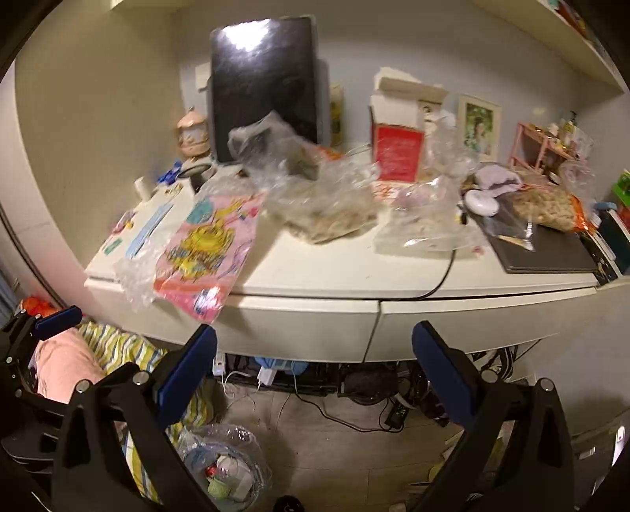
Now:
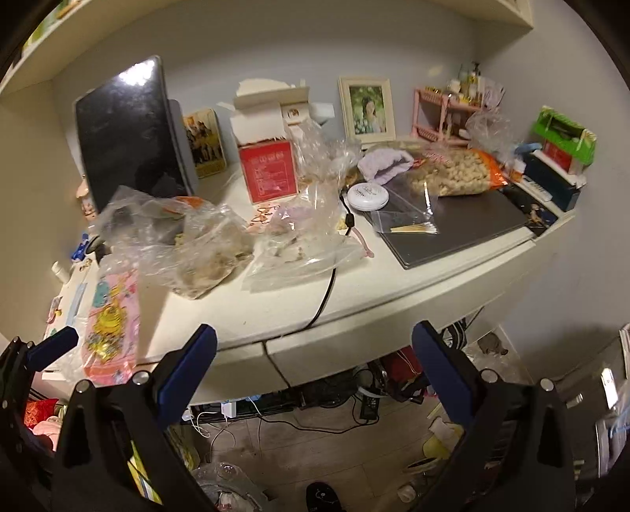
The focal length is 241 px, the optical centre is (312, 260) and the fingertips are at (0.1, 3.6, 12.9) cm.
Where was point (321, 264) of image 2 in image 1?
[441, 247]
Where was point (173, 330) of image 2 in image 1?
[282, 267]
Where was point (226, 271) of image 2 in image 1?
[354, 226]
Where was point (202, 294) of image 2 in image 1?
[323, 240]
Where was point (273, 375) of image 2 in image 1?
[363, 341]
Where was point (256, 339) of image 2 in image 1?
[375, 295]
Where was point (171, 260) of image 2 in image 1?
[309, 195]
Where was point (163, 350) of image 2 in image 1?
[268, 284]
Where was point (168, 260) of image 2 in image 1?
[305, 194]
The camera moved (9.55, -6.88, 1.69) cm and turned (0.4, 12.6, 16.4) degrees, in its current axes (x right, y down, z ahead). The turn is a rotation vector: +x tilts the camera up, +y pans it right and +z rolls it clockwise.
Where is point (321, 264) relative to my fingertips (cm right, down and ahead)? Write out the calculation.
Match in image 1: (441, 247)
Lens distortion: too large to triangulate
Depth ~ 35.6 cm
Right of the camera = (x - centre x) * depth / focal length = (321 - 312) * 35.6 / 241 = 1.3 cm
Down from the camera = (y - centre y) * depth / focal length = (264 - 260) * 35.6 / 241 = 0.6 cm
From the fingertips = (right, down, depth) - fingertips = (1.3, 0.6, 35.6) - (0.1, 3.6, 12.9) = (1.2, -3.0, 22.7) cm
If I closed now, would that point be between the fingertips? no
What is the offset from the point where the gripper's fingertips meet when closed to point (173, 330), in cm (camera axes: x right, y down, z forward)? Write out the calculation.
Match in image 1: (282, 267)
Lens distortion: too large to triangulate
Depth ~ 29.5 cm
Right of the camera ~ -20.1 cm
Down from the camera ~ 10.1 cm
From the fingertips = (right, down, depth) - fingertips = (-20.1, 10.1, 29.5) - (0.1, 3.6, 12.9) = (-20.2, 6.5, 16.6) cm
If I closed now, would that point be between the fingertips? no
